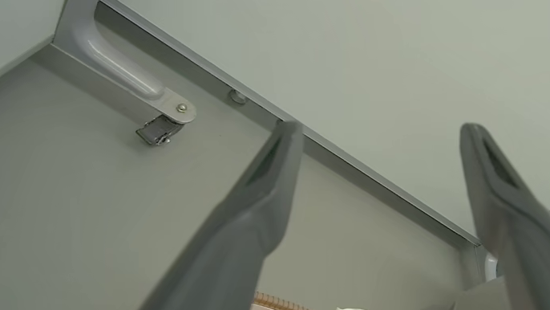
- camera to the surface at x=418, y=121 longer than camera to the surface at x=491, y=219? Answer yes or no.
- yes
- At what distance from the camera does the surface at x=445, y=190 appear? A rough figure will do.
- approx. 31 inches
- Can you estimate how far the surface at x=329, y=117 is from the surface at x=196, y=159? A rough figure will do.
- approx. 10 inches
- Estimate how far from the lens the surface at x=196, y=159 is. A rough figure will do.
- approx. 28 inches
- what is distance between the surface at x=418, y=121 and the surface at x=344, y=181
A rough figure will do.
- approx. 9 inches
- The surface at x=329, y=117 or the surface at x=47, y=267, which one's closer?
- the surface at x=47, y=267
